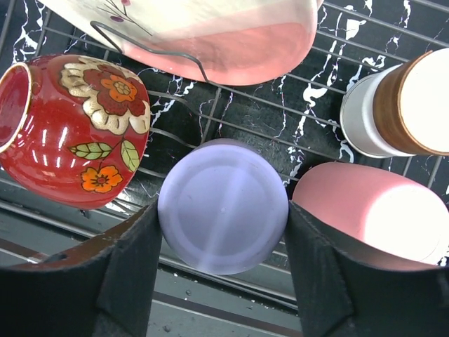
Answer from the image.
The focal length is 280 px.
<question>Which object has the smaller distance to the gripper's fingertips, the lilac tumbler at column 223, row 189 or the brown-cream cup?</question>
<answer>the lilac tumbler</answer>
<question>Please say which is closer to the gripper's fingertips: the pink tumbler at column 365, row 217 or the glossy red bowl-cup.</question>
<answer>the pink tumbler</answer>
